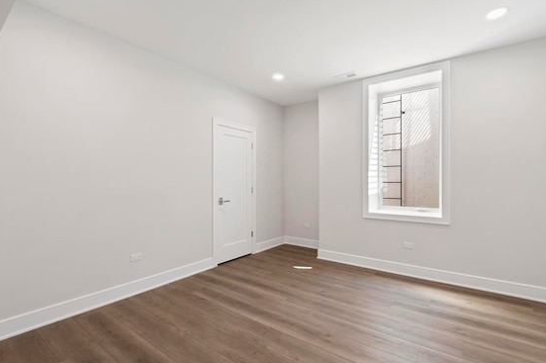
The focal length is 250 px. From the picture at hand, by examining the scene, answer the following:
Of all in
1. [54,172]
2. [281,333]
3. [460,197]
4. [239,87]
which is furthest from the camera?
[239,87]

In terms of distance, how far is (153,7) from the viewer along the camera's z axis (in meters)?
2.43

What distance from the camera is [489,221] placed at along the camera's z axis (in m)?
2.88

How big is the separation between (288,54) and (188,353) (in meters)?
3.31

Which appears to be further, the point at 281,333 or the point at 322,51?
the point at 322,51

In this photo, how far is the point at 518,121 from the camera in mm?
2718

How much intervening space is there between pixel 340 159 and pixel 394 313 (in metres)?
2.40

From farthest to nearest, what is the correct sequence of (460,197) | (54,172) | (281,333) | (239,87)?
1. (239,87)
2. (460,197)
3. (54,172)
4. (281,333)

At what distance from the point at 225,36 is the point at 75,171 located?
83.4 inches

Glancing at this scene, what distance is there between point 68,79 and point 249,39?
1.89 m

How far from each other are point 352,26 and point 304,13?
556 millimetres

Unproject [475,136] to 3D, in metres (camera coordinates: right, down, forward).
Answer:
(2.51, -0.55, 2.97)

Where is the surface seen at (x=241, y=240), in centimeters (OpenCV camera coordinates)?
(-53, 105, 449)

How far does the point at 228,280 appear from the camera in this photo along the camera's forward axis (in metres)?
3.43

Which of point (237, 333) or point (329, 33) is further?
point (329, 33)

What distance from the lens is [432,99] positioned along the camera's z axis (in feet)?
12.0

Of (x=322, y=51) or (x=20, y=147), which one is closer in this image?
(x=20, y=147)

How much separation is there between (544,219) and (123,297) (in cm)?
480

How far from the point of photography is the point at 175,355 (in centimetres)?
197

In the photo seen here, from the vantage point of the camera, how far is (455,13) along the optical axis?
7.53 ft

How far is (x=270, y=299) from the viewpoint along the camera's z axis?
2.84 meters

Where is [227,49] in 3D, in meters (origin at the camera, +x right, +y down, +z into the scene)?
(-0.54, -1.61, 3.15)

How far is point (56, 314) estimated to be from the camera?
8.31 ft
